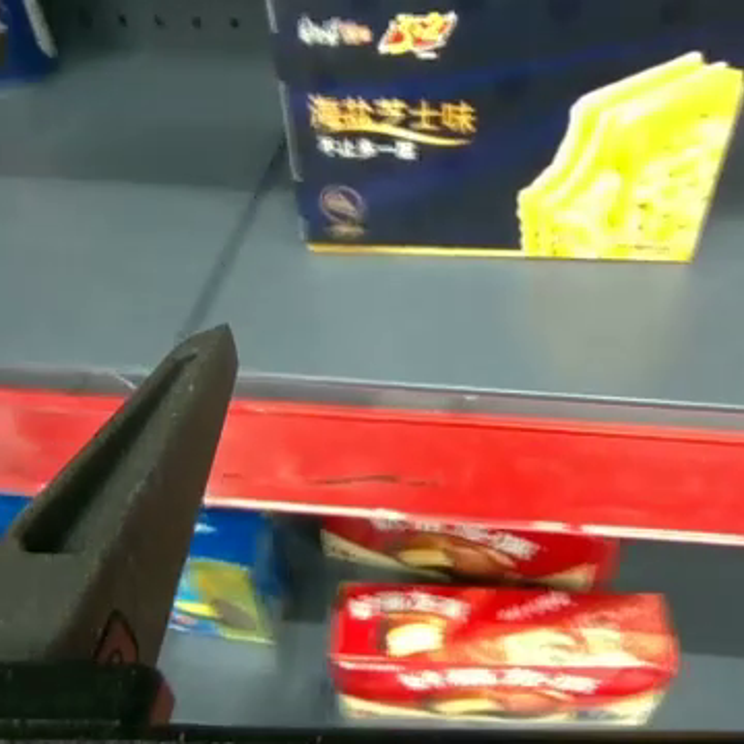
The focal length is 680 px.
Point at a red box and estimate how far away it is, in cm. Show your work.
Location: (447, 652)
Edges: (331, 648), (676, 661)
Apparent size = √((676 − 331)² + (661 − 648)²) = 345 px
Physical size ≈ 26.2 cm
Depth = focal length × physical size / apparent size = 680 × 26.2 / 345 = 51.6 cm
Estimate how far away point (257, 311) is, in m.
0.271
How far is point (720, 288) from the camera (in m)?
0.288
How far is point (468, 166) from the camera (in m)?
0.273
